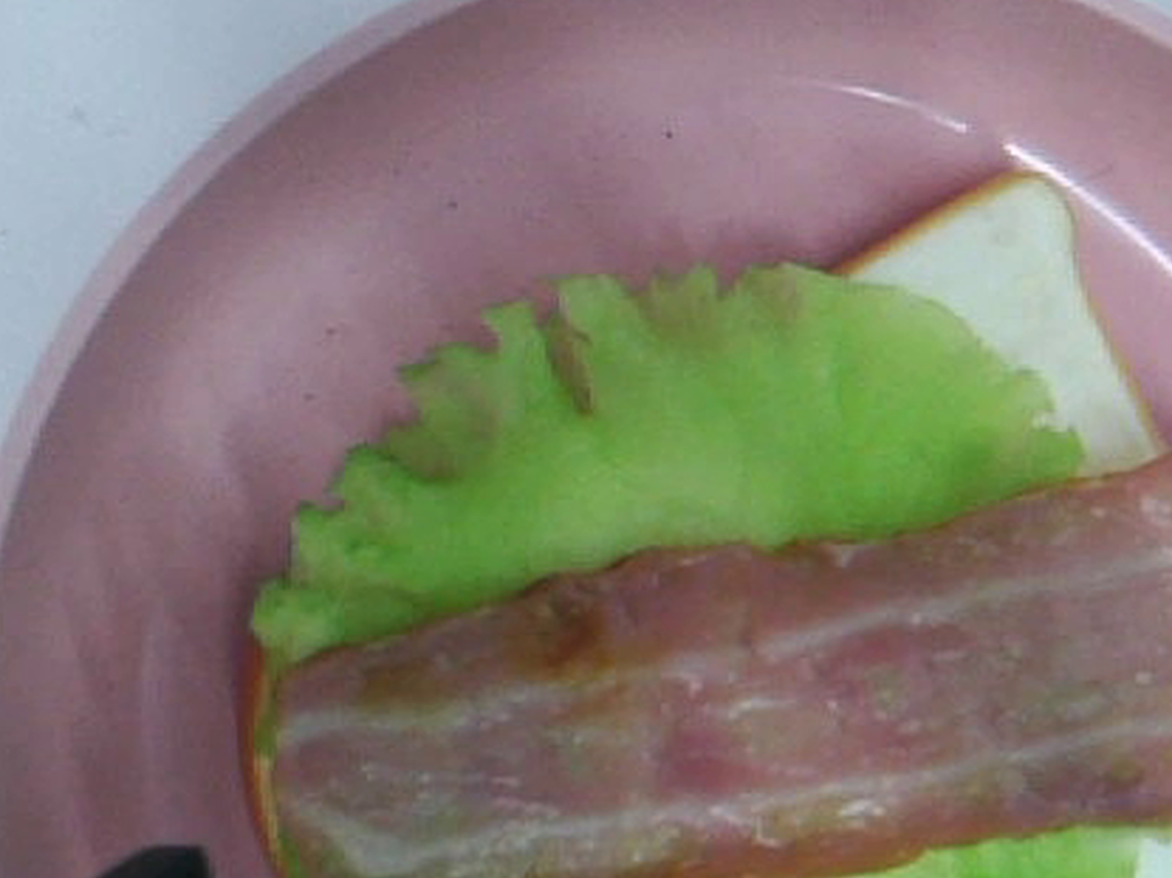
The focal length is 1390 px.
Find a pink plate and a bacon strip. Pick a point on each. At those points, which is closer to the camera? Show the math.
Pink plate: pixel (628, 119), depth ≈ 18.7 cm
Bacon strip: pixel (670, 726), depth ≈ 16.0 cm
Depths: 16.0 < 18.7
Closer: bacon strip
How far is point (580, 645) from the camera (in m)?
0.16
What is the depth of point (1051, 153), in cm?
19.5
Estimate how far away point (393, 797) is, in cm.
16.0
